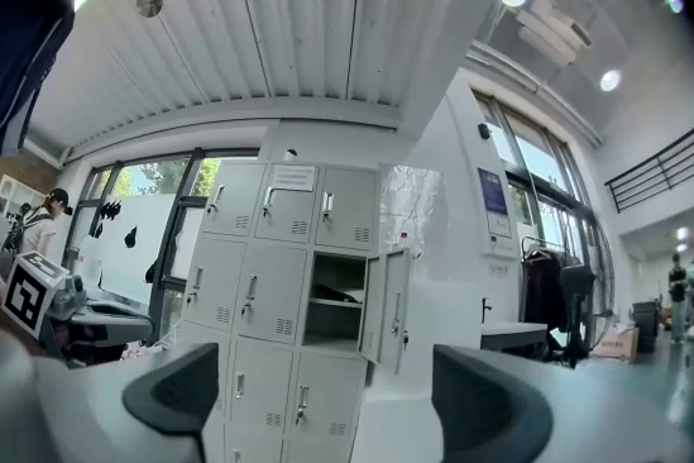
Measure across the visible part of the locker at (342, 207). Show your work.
Real size ≈ 26.2 cm
Edge pixels: (321, 205), (375, 211)
Size in pixels = √((375 - 321)² + (211 - 205)²) = 54 px
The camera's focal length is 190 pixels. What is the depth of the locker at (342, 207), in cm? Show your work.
Depth = focal length · real size / size in pixels = 190 · 26.2 / 54 = 92.2 cm
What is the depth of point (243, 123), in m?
1.58
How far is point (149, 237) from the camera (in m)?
1.69
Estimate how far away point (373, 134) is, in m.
1.54
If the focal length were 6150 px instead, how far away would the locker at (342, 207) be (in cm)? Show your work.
Depth = focal length · real size / size in pixels = 6150 · 26.2 / 54 = 2983.9 cm
